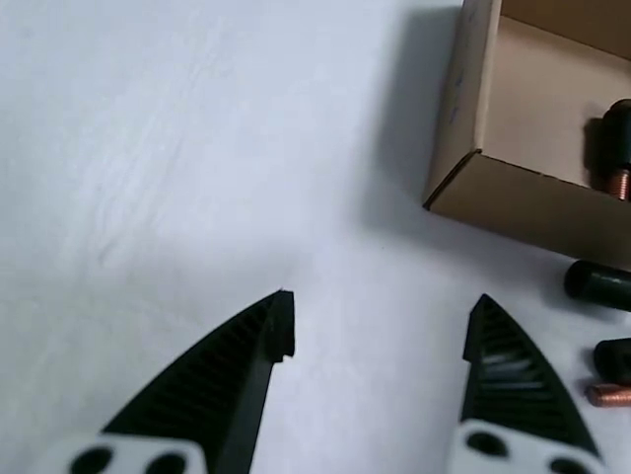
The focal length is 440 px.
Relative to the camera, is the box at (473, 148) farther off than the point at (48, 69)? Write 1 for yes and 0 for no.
0
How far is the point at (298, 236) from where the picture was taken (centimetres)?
The point at (298, 236) sits about 20.8 centimetres away.
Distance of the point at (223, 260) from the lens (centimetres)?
Roughly 19.7 centimetres from the viewpoint.
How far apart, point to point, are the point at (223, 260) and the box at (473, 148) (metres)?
About 0.114 metres apart.
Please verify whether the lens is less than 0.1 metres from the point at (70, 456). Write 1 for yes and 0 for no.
1
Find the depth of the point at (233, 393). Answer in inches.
Estimated at 3.5 inches.
